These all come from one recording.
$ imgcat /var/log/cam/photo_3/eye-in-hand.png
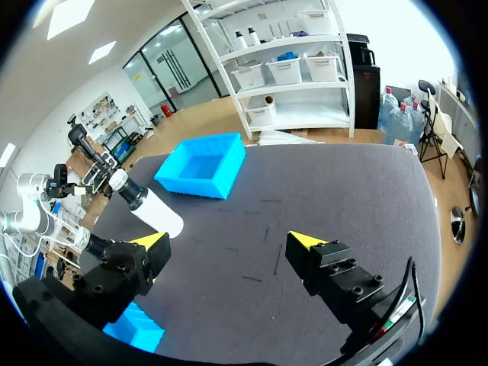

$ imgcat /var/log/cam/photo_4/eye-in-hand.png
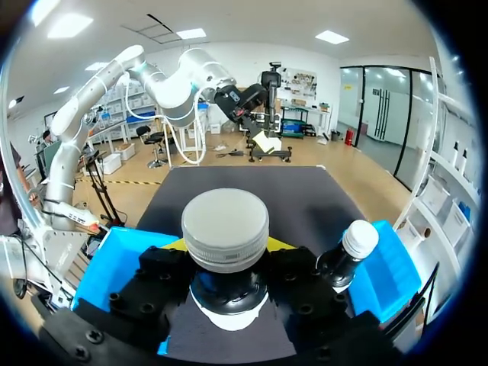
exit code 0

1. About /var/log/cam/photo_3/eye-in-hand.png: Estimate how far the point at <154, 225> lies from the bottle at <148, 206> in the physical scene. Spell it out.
Six centimetres.
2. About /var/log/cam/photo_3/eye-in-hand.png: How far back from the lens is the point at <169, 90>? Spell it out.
Three hundred fifty-eight centimetres.
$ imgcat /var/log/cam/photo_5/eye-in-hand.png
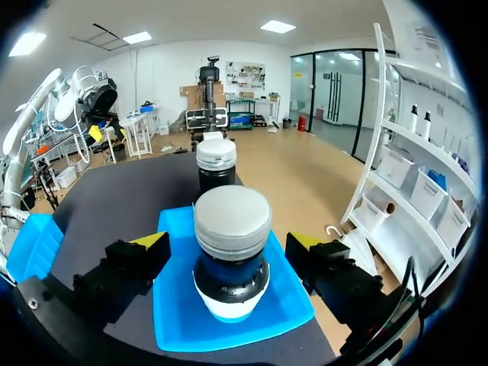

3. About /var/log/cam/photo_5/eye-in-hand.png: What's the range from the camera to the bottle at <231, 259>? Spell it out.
Seven centimetres.
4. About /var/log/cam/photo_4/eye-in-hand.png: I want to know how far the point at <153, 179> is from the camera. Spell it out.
One hundred ninety-eight centimetres.
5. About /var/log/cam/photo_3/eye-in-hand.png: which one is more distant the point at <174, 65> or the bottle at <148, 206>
The point at <174, 65>.
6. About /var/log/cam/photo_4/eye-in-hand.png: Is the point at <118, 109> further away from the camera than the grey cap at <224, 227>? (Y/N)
Y.
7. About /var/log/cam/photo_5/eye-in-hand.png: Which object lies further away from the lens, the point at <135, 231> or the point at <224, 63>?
The point at <224, 63>.
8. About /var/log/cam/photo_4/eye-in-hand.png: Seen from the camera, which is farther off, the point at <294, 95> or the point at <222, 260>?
The point at <294, 95>.
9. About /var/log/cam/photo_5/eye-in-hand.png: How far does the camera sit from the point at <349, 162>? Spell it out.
Two hundred forty centimetres.
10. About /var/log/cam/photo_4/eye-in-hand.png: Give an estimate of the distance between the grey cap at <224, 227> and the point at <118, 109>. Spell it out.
Four hundred ninety-four centimetres.
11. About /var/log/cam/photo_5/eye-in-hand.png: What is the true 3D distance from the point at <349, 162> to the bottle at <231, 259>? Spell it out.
Three hundred fifteen centimetres.
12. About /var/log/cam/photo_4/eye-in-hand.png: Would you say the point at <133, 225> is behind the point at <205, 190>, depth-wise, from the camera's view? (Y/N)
Y.
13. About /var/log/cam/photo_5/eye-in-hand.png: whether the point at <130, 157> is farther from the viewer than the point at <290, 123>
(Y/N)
N.
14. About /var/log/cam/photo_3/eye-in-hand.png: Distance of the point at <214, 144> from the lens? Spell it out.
Forty-seven centimetres.
